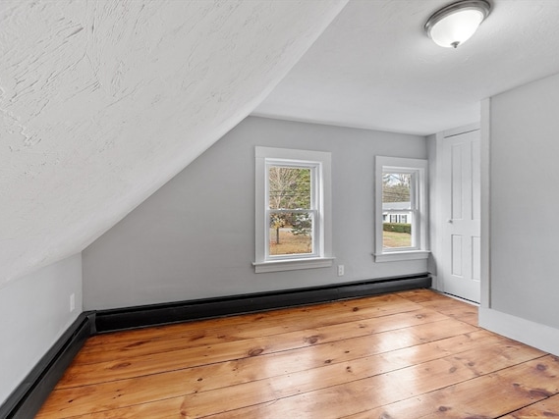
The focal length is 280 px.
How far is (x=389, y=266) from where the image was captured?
3.72 meters

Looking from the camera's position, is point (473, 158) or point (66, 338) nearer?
point (66, 338)

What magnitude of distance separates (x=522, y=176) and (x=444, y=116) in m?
1.05

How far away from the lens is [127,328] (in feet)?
8.49

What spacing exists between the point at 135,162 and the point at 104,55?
635 millimetres

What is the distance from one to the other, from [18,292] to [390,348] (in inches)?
97.0

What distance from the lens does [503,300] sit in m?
2.54

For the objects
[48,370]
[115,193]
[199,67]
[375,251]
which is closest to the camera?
[199,67]

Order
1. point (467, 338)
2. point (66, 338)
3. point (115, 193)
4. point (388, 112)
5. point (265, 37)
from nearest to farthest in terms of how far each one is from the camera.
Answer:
1. point (265, 37)
2. point (115, 193)
3. point (66, 338)
4. point (467, 338)
5. point (388, 112)

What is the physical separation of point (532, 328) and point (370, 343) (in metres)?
1.31

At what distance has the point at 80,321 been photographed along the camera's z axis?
233 cm

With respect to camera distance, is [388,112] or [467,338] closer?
[467,338]

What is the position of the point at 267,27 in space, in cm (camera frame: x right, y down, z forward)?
(-3, -42, 66)

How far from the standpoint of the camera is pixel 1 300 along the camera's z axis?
4.37ft

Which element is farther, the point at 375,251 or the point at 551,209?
the point at 375,251

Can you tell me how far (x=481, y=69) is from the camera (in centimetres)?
209

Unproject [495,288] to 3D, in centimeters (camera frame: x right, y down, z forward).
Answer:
(196, 71, 260)

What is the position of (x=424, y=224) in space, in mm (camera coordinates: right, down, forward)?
(1996, 203, 3923)

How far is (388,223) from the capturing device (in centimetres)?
381

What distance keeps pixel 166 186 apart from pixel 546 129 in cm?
326

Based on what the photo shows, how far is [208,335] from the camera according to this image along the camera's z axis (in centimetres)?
247

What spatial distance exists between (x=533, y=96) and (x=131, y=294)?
3.86 m

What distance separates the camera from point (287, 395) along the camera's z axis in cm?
170
